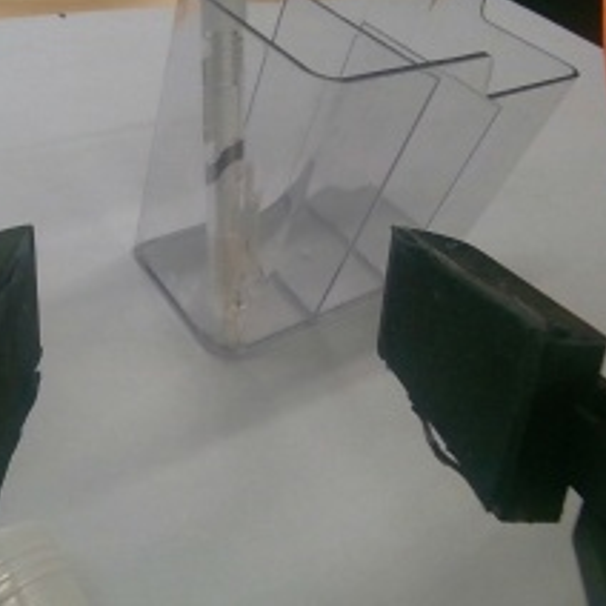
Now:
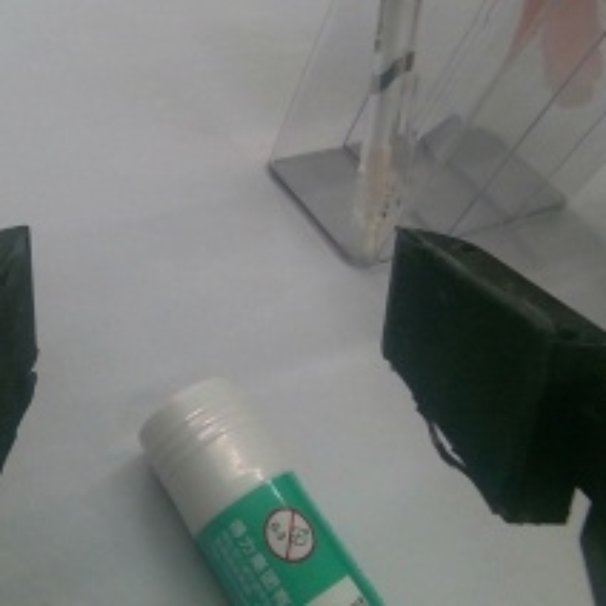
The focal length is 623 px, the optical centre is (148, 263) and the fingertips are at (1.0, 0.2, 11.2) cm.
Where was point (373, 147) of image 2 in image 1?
[217, 236]
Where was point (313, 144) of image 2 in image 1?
[177, 222]
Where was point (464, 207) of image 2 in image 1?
[332, 273]
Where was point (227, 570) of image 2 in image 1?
out of view
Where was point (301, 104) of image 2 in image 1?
[154, 188]
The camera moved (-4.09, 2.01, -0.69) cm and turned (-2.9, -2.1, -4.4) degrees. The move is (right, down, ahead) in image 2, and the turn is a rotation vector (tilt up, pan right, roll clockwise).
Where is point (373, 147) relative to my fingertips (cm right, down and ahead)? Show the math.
In image 1: (217, 236)
Lens distortion: small
Without the rotation = (217, 236) rotated by (2.9, 2.1, 4.4) degrees = (244, 210)
Disparity in x = 244 - 373 = -129 px
Pixels from centre = 244 - 148 = 96 px
Depth = (focal length * move right - pixels from centre * move ahead) / disparity = (623 * (-4.09) - 96 * (-0.69)) / (-129) = (-2548.07 - (-66.24)) / (-129) = -2481.83 / (-129) = 19.2 cm
Right of the camera = (x - centre x) * depth / focal length = (373 - 148) * 19.2 / 623 = 6.9 cm
Down from the camera = (y - centre y) * depth / focal length = (147 - 263) * 19.2 / 623 = -3.6 cm
Offset = (right, down, depth) - fingertips = (6.9, -3.6, 19.2) - (1.0, 0.2, 11.2) = (5.9, -3.8, 8.0) cm
Would the fingertips close on that exact spot? no
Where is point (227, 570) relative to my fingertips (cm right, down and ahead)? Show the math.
In image 1: out of view, so can't triangulate
Depth by eye: about 12.3 cm
Right of the camera = (x - centre x) * depth / focal length = (227 - 148) * 12.3 / 623 = 1.6 cm
Down from the camera = (y - centre y) * depth / focal length = (570 - 263) * 12.3 / 623 = 6.1 cm
Offset = (right, down, depth) - fingertips = (1.6, 6.1, 12.3) - (1.0, 0.2, 11.2) = (0.6, 5.9, 1.1) cm
Would the fingertips close on that exact spot? no
